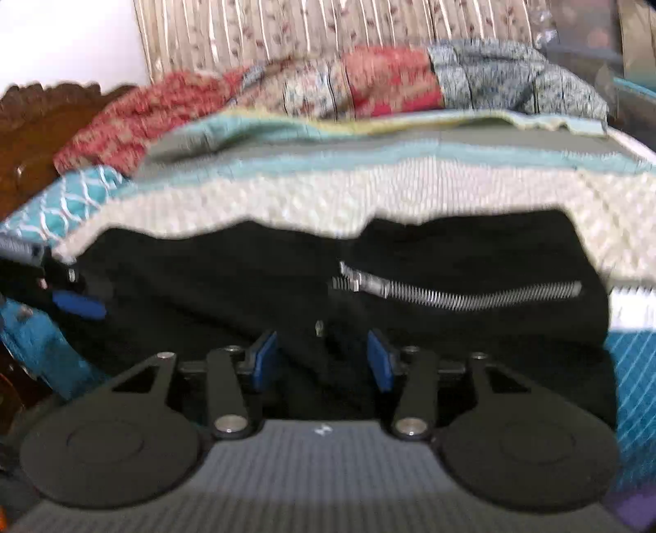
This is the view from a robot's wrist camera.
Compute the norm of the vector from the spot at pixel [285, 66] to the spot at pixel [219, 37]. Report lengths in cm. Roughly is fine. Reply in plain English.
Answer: The spot at pixel [285, 66] and the spot at pixel [219, 37] sit about 57 cm from each other.
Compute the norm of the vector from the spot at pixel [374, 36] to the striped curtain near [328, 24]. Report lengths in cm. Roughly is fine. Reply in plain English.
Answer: The spot at pixel [374, 36] and the striped curtain near [328, 24] sit about 21 cm from each other.
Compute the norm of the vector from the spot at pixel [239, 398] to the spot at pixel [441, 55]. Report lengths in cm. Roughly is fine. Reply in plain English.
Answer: The spot at pixel [239, 398] and the spot at pixel [441, 55] sit about 86 cm from each other.
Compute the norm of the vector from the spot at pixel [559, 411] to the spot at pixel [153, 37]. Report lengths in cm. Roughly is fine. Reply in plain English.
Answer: The spot at pixel [559, 411] and the spot at pixel [153, 37] sit about 189 cm from each other.
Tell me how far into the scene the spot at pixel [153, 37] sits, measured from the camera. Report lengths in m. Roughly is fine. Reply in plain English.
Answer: In camera coordinates, the spot at pixel [153, 37] has a depth of 1.10 m.
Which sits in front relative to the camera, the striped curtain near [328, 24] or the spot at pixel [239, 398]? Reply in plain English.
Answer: Looking at the striped curtain near [328, 24] and the spot at pixel [239, 398], what sits nearer the lens is the spot at pixel [239, 398].
